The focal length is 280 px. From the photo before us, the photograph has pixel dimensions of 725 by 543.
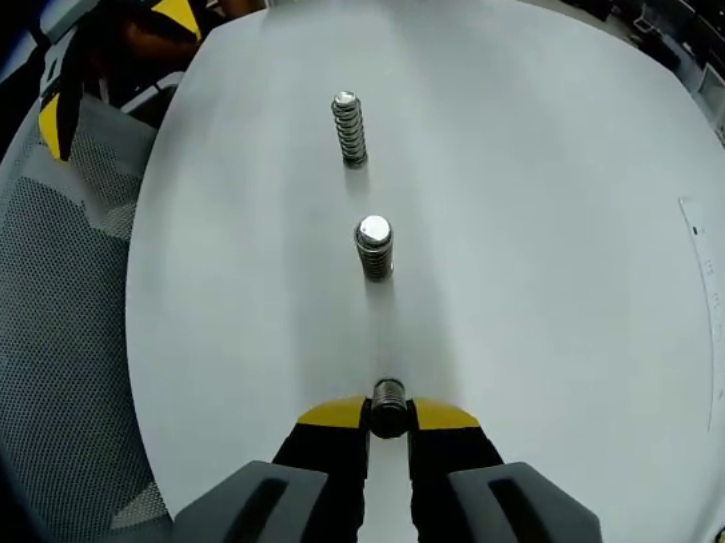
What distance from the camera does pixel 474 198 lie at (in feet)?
0.56

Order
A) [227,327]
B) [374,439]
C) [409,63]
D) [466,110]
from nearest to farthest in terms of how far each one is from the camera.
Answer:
[374,439], [227,327], [466,110], [409,63]

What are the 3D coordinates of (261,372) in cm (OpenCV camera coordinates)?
(-6.0, 5.9, 15.2)

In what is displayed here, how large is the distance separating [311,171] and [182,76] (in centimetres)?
29.5

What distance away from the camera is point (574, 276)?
0.15m

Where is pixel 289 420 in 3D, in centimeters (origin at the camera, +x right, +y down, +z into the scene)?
(-4.4, 8.5, 14.3)

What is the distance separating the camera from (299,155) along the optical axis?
18.9 cm

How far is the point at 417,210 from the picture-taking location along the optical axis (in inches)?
6.70

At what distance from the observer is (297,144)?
0.19 metres

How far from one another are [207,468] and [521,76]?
432 millimetres

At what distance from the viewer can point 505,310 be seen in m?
0.15

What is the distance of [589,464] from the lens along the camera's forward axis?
0.371ft

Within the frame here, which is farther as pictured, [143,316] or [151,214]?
[151,214]

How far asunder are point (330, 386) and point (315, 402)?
0.043 feet

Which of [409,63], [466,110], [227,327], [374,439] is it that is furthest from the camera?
[409,63]

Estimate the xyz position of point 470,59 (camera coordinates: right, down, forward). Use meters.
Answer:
(0.105, -0.218, 0.213)

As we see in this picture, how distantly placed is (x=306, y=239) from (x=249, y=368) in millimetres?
86

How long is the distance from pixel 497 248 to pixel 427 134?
0.320 feet

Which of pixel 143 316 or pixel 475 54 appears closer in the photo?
pixel 143 316

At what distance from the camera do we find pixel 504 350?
144 mm

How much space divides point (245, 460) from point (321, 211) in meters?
0.17

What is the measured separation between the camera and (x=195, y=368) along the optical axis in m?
0.15

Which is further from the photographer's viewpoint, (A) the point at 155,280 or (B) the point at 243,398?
(A) the point at 155,280
